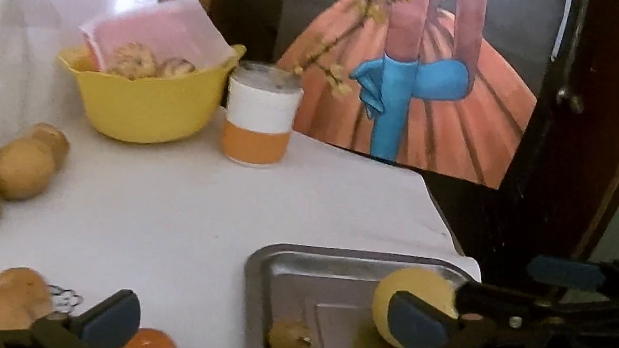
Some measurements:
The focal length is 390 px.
[request] Which side edge of the image is the small brown-green fruit at column 291, row 342 not nearer to than the yellow lemon at column 416, row 280, right or left?
[reply] Right.
[request] If the robot grabbed the brown fruit at column 14, row 297 when it meant to grab the small brown-green fruit at column 291, row 342, did it err to the left or right?
[reply] Left.
[request] If the gripper ignored the item closer to the image's bottom edge, which of the yellow lemon at column 416, row 280 or the small brown-green fruit at column 291, row 342 would it pick?
[reply] The yellow lemon.
[request] Suppose someone pokes the yellow bowl at column 151, row 108 so it slides left in the picture; does it go toward the centre or away from the centre of the frame?
[reply] Away from the centre.
[request] From the camera's view, which side of the brown fruit at column 14, row 297 faces away from the white-and-orange cup at column 261, row 122, right or left, so a sideways reach there won't hit the white-and-orange cup at column 261, row 122?
[reply] Left.
